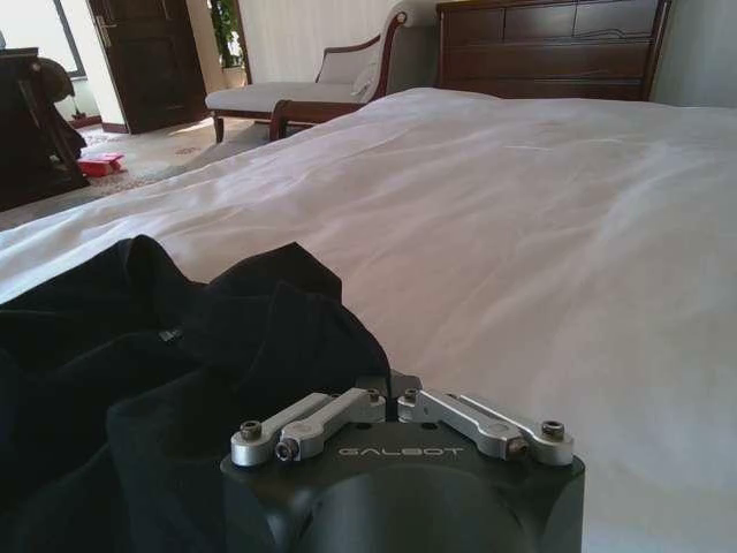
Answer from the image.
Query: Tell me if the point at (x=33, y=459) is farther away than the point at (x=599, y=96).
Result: no
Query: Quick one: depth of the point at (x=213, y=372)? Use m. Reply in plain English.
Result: The depth of the point at (x=213, y=372) is 0.233 m.
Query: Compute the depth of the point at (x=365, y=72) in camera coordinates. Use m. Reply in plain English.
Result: The point at (x=365, y=72) appears at a camera distance of 2.905 m.
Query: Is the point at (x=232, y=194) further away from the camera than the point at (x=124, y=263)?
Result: yes
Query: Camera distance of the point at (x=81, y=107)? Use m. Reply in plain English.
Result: The point at (x=81, y=107) lies at roughly 4.286 m from the camera.
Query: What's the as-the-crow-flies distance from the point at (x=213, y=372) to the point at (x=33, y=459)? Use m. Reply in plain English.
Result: The vector from the point at (x=213, y=372) to the point at (x=33, y=459) has a length of 0.100 m.
